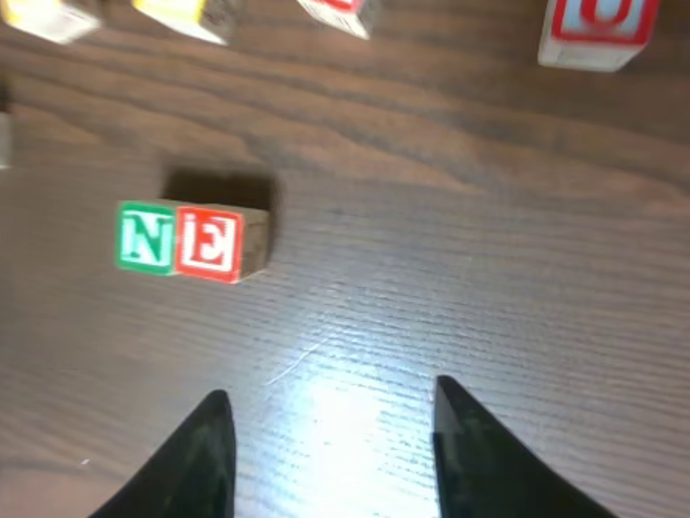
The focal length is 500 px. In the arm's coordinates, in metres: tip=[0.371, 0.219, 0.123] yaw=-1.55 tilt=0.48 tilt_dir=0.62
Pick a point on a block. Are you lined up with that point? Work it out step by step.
Block: at (602, 11)
Where the gripper would land: (404, 310)
Gap right in the picture ≈ 0.068 m
Gap up in the picture ≈ 0.108 m
Picture right, in the arm's axes = (cos(yaw), sin(yaw)) = (cos(-1.55), sin(-1.55)) = (0.021, -1.000)
Picture up, in the arm's axes = (-sin(yaw), cos(yaw)) = (1.000, 0.021)
Move = gap right × picture right + gap up × picture up = 0.068 × (0.021, -1.000) + 0.108 × (1.000, 0.021) = (0.109, -0.066) m
New position = tip + move = (0.371, 0.219) + (0.109, -0.066) = (0.480, 0.153) m
Distance to move = √(0.109² + (-0.066)²) = 0.127 m
Lined up (within 0.02 m)? 0.127 ≥ 0.02, so no
